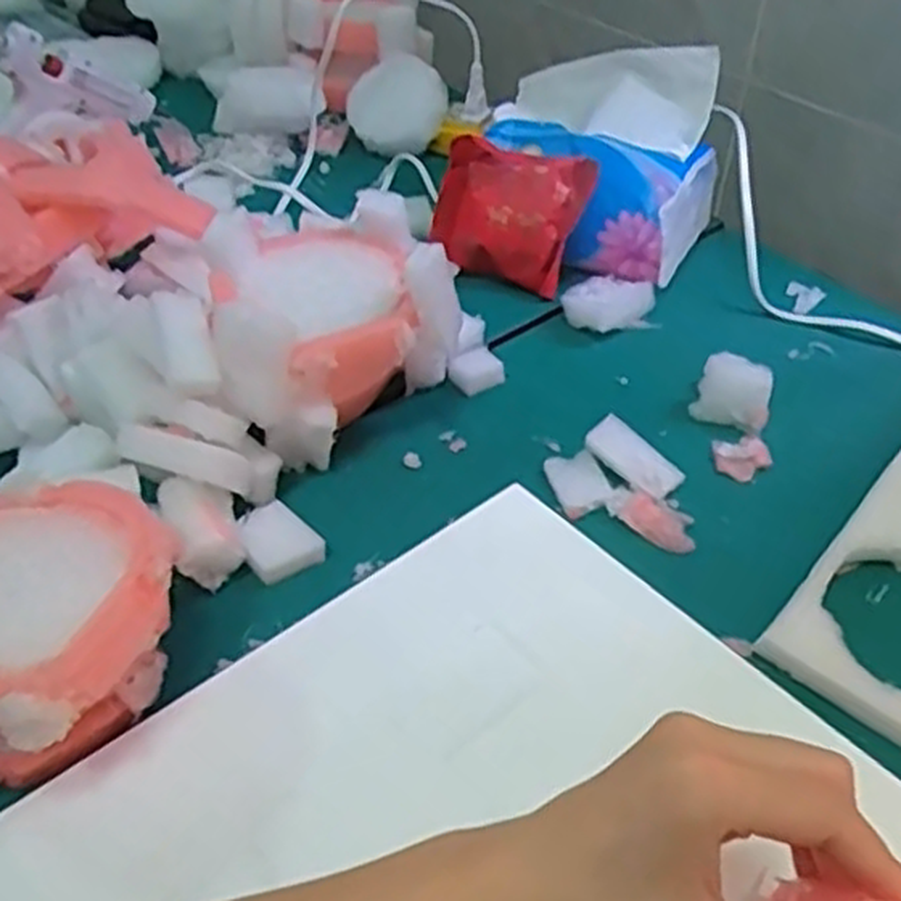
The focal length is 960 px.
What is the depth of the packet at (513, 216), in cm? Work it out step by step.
Opposite edges: (438, 193), (574, 228)
True size ≈ 8.9 cm
Size in the image = √((574 − 438)² + (228 − 193)²) = 140 px
Depth = focal length × true size ÷ size in the image = 960 × 8.9 ÷ 140 = 61.0 cm
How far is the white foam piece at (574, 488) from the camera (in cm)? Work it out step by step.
Opposite edges: (550, 456), (581, 517)
True size ≈ 3.4 cm
Size in the image = √((581 − 550)² + (517 − 456)²) = 68 px
Depth = focal length × true size ÷ size in the image = 960 × 3.4 ÷ 68 = 48.0 cm
